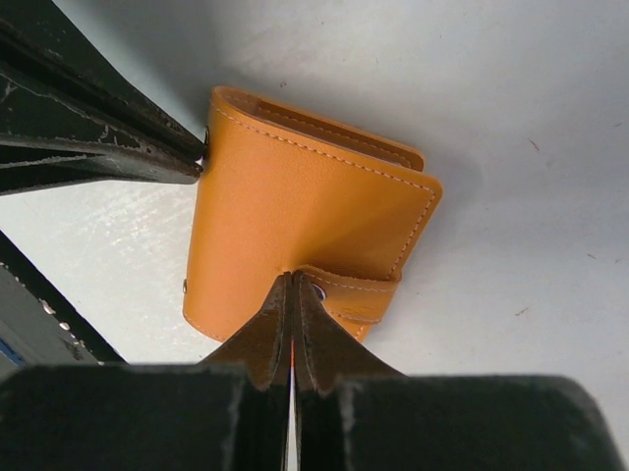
**Depth to the surface at (x=364, y=64), please.**
About 129 mm from the camera.

**How far is the surface at (x=302, y=78) from me, looking through this camera?**
Approximately 134 mm.

**Find the distance between the surface at (x=173, y=311) and the surface at (x=503, y=243).**
~153 mm

**How far away does the surface at (x=173, y=311) sit from the point where this was shot?**
Somewhere near 210 mm.

**how much farther is the surface at (x=52, y=277) compared to the surface at (x=234, y=32)**
It's 83 mm farther away.

**Is it the surface at (x=503, y=243) or the surface at (x=74, y=279) that's closer to the camera?**
The surface at (x=503, y=243), I think.

**The surface at (x=52, y=277) and the surface at (x=302, y=78): distance?**
Around 169 mm, point to point.

